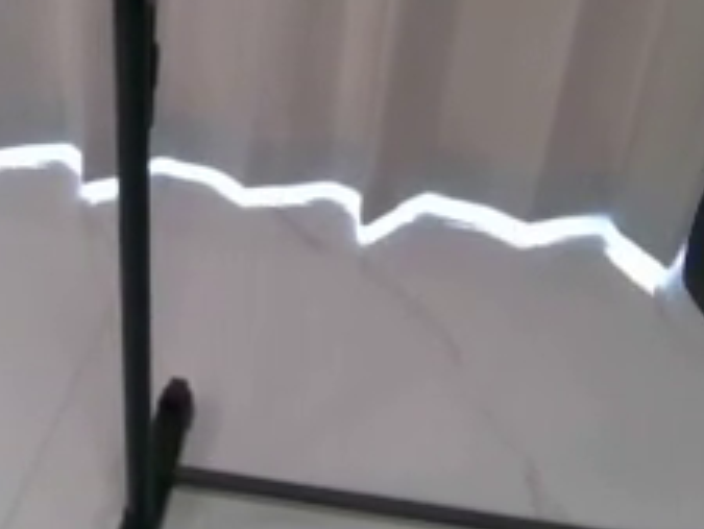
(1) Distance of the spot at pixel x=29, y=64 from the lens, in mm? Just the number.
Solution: 1456
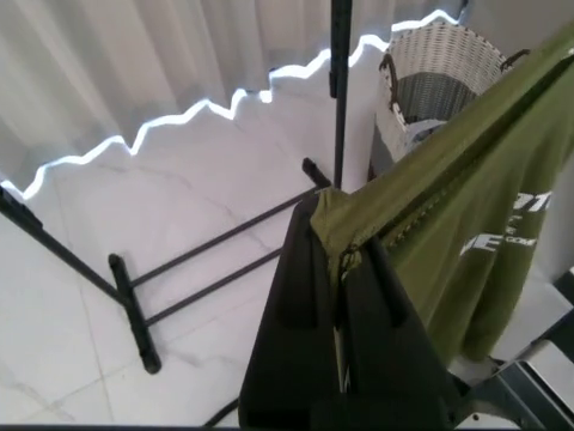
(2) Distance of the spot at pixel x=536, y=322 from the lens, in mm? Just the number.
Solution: 1031
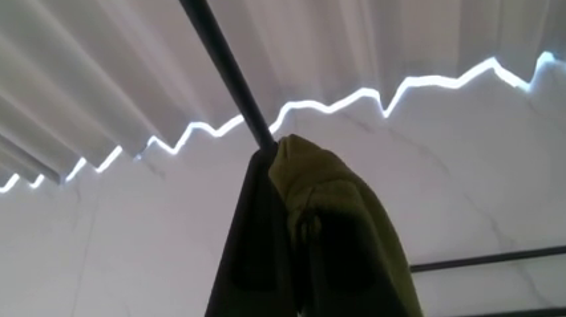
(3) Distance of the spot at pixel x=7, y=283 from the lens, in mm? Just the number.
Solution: 1502
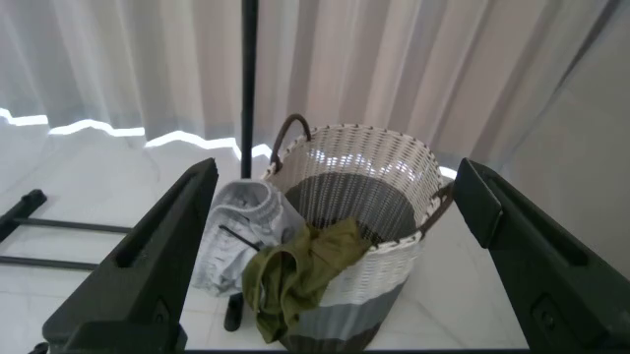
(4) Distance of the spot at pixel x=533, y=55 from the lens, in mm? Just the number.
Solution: 1181
